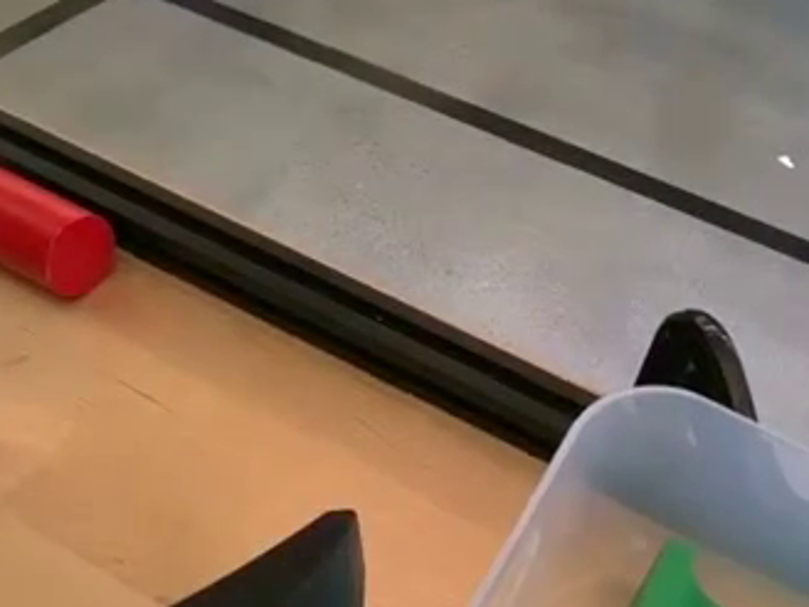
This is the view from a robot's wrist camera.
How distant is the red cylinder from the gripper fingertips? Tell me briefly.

Close to 25.7 centimetres.

